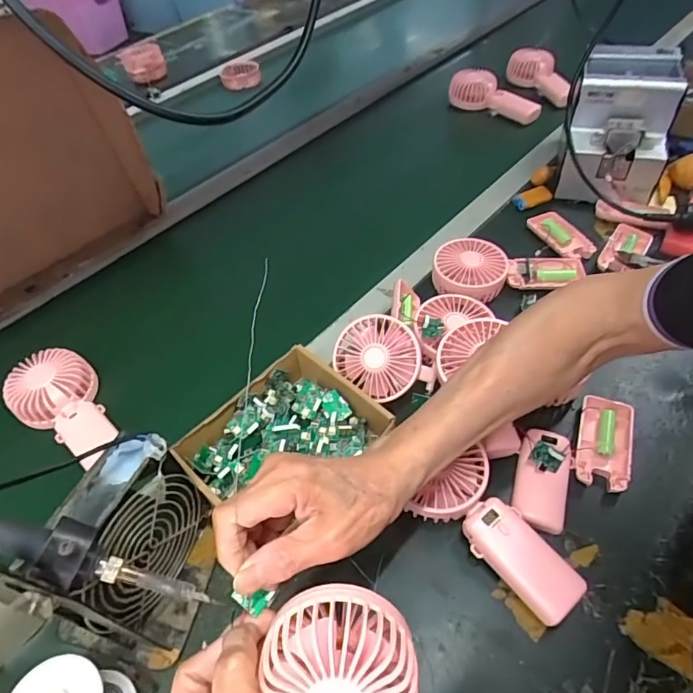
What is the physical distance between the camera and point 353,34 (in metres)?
1.295

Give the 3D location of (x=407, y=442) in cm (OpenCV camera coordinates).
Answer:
(4.3, 6.7, 33.8)

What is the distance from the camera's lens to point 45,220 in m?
0.692

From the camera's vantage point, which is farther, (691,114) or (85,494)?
(691,114)

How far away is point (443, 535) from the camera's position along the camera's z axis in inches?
16.51

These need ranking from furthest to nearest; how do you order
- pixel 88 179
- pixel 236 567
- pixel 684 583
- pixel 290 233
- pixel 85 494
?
pixel 290 233
pixel 88 179
pixel 684 583
pixel 85 494
pixel 236 567

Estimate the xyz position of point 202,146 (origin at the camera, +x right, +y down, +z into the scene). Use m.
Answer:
(-0.345, -0.481, 1.168)

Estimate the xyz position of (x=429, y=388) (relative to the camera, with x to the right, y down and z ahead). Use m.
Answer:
(0.083, 0.042, 0.484)

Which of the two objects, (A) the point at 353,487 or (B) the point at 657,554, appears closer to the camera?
(A) the point at 353,487

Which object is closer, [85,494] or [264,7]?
[85,494]

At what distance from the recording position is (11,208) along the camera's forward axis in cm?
65.6

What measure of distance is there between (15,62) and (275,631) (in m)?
0.646

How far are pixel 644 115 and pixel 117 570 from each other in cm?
75.6

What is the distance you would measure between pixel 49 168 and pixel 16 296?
7.00 inches

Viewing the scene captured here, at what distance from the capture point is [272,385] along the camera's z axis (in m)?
0.497

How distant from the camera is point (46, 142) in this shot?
0.634 meters

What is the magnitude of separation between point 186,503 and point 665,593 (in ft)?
1.264

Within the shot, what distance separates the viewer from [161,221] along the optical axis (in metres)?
0.714

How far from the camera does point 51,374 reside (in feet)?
1.717

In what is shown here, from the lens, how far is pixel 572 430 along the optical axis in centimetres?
47.7

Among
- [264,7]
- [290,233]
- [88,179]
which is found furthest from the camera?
[264,7]

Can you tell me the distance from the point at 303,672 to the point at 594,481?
0.314 meters

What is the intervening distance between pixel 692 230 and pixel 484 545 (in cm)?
47.7
